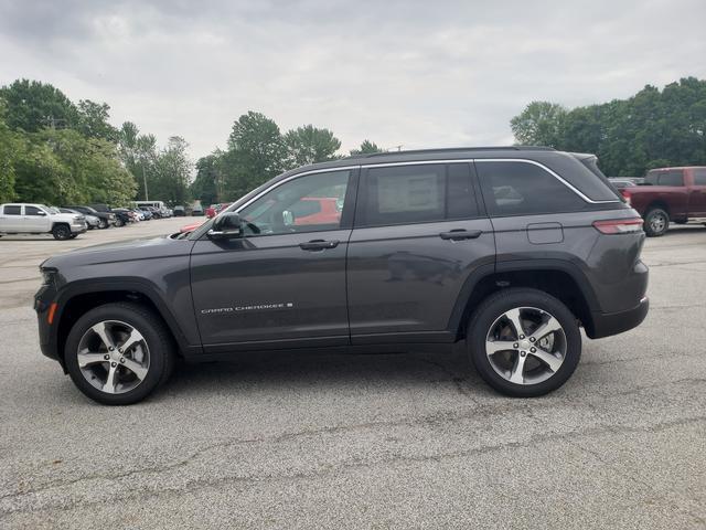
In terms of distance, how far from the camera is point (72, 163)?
144 feet

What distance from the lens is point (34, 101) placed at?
3076 inches

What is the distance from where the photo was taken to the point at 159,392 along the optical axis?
4102mm

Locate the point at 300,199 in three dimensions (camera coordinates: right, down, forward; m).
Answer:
(-0.40, -0.50, 3.96)

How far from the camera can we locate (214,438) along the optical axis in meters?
3.29

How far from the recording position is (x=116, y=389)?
3.85 m

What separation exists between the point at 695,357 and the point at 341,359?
123 inches

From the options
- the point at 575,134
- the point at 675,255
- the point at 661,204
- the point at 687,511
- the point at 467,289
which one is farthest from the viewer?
the point at 575,134

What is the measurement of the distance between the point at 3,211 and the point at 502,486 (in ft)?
92.5

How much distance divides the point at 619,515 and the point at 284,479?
5.43 feet

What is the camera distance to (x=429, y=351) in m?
3.90

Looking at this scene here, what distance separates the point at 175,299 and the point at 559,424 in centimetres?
278

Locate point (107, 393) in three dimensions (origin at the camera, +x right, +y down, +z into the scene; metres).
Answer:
(-1.82, 0.95, 3.83)

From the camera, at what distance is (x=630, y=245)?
375 centimetres

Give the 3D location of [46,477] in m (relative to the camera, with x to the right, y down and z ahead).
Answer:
(-1.70, 1.18, 2.87)

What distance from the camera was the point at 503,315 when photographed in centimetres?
373

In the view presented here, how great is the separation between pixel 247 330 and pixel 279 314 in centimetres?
27

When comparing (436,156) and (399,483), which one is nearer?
(399,483)

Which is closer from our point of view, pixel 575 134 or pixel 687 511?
pixel 687 511

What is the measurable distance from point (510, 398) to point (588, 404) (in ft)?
1.74

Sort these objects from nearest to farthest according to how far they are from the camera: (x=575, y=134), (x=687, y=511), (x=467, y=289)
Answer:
(x=687, y=511) < (x=467, y=289) < (x=575, y=134)

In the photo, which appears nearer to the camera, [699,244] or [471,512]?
[471,512]

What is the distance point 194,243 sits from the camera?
385 centimetres
